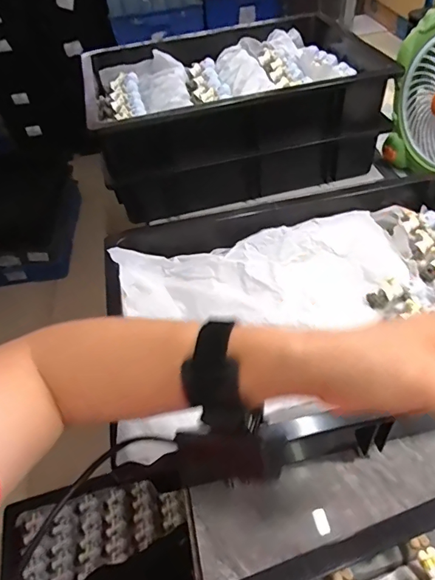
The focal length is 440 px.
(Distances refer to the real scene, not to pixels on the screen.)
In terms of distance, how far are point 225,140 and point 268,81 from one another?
16.9cm

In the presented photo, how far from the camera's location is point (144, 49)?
2.923 ft

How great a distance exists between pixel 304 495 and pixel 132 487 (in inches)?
35.99

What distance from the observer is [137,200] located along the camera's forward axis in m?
0.699

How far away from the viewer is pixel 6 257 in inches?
103.41

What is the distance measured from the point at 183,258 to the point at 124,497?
88.2cm

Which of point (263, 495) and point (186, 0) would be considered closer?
point (263, 495)

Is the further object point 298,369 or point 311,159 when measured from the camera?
point 311,159

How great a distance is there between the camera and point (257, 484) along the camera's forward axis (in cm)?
41.1

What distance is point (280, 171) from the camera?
27.72 inches

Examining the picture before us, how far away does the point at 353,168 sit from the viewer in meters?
0.733

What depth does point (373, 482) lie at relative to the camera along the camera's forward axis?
40.8cm

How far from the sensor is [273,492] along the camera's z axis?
1.335 ft

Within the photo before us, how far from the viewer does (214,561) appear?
37.9 centimetres

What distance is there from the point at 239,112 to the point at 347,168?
22.9 cm

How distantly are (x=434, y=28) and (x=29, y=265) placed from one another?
2.496 meters

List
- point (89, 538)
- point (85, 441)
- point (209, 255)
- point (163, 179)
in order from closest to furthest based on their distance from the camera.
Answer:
point (209, 255)
point (163, 179)
point (89, 538)
point (85, 441)

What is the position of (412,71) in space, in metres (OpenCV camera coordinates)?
(0.290, -0.325, 0.661)

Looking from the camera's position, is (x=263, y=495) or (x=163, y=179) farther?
(x=163, y=179)

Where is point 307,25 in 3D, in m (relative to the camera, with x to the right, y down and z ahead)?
(0.169, -0.499, 0.839)

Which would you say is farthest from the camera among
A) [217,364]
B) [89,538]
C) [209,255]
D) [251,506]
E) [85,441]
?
[85,441]

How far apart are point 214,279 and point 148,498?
871mm

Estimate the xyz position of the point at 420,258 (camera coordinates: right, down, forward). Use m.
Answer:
(0.248, -0.038, 0.544)
